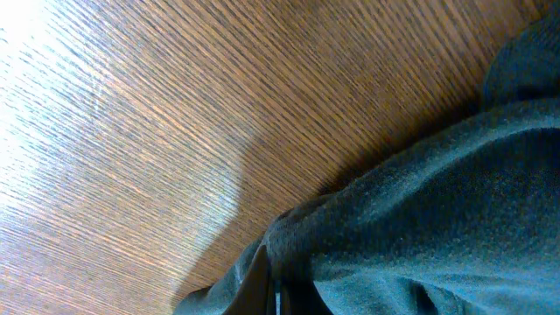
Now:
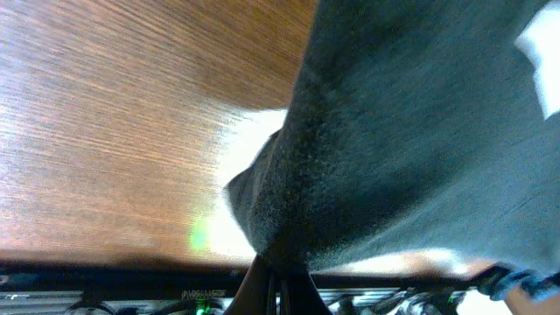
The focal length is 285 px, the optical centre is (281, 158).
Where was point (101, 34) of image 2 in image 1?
[158, 148]
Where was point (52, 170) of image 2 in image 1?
[55, 257]
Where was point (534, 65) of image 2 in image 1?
out of view
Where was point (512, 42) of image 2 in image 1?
out of view
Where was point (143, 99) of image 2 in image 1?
[175, 209]
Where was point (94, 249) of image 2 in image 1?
out of view
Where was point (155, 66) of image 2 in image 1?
[197, 183]
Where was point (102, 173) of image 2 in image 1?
[105, 271]
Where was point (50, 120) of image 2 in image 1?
[76, 210]
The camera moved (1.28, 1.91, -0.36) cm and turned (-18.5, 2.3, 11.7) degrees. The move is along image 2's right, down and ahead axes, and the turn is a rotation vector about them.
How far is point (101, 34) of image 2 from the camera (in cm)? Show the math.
In image 1: (158, 148)
Lens distortion: small
Corrected for the turn = (158, 148) rotated by (18.5, -2.3, -11.7) degrees = (128, 80)
Shift in y = 80 - 34 = 46 px
Pixels from centre = 80 - 158 = -78 px
Depth = (focal length × move down - pixels from centre × move ahead) / shift = (285 × 1.91 - (-78) × (-0.36)) / 46 = (544.35 - 28.08) / 46 = 516.27 / 46 = 11.2 cm
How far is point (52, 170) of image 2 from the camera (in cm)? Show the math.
In image 1: (55, 257)
Lens distortion: small
Corrected for the turn = (55, 257) rotated by (18.5, -2.3, -11.7) degrees = (70, 205)
Shift in y = 205 - 170 = 35 px
Pixels from centre = 205 - 158 = 47 px
Depth = (focal length × move down - pixels from centre × move ahead) / shift = (285 × 1.91 - 47 × (-0.36)) / 35 = (544.35 - (-16.92)) / 35 = 561.27 / 35 = 16.0 cm
